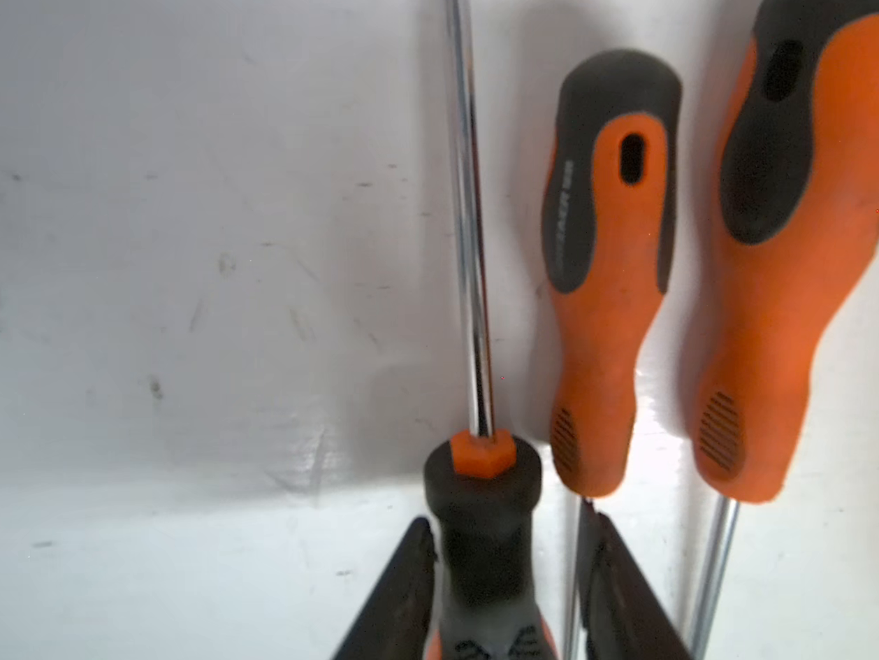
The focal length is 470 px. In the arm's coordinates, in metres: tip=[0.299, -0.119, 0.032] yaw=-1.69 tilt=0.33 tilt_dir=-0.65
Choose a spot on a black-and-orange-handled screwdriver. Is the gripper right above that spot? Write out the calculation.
Black-and-orange-handled screwdriver: pixel (484, 554)
Spot straight below the gripper: (507, 534)
Offset right in the image ≈ -0.005 m
Offset up in the image ≈ 0.000 m
Image right, in the arm's axes = (cos(yaw), sin(yaw)) = (cos(-1.69), sin(-1.69)) = (-0.119, -0.993)
Image up, in the arm's axes = (-sin(yaw), cos(yaw)) = (0.993, -0.119)
Move = offset right × image right + offset up × image up = -0.005 × (-0.119, -0.993) + 0.000 × (0.993, -0.119) = (0.001, 0.005) m
New position = tip + move = (0.299, -0.119) + (0.001, 0.005) = (0.300, -0.114) m
Distance to move = √(0.001² + 0.005²) = 0.005 m
Lined up (within 0.02 m)? 0.005 < 0.02, so yes
